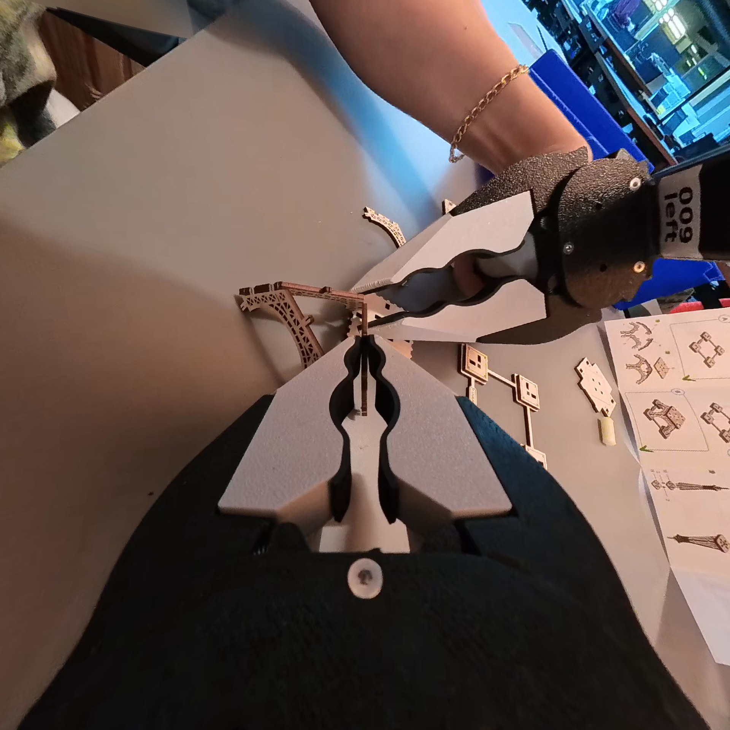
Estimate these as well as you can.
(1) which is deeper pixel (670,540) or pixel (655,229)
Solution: pixel (670,540)
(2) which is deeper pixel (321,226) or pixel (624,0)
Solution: pixel (624,0)
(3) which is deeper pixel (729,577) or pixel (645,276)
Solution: pixel (729,577)
